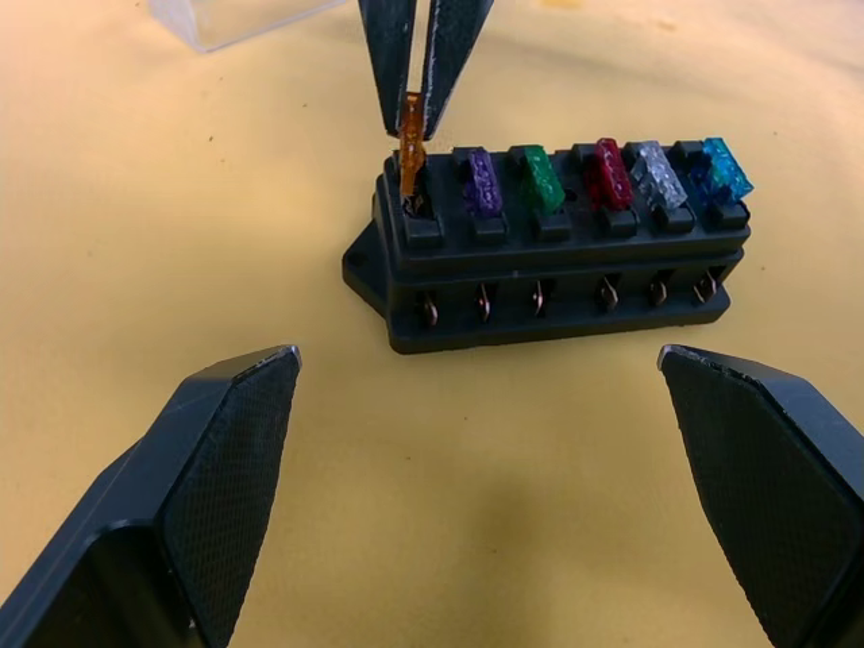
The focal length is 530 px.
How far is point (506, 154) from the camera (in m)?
0.14
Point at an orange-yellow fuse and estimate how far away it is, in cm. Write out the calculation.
Pixel: (413, 143)
Endpoints: (412, 92), (412, 197)
Size in the image = 197 − 92 = 105 px
Real size ≈ 2.4 cm
Depth = focal length × real size ÷ size in the image = 530 × 2.4 ÷ 105 = 12.1 cm
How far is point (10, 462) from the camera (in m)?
0.12
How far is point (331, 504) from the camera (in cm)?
11.5
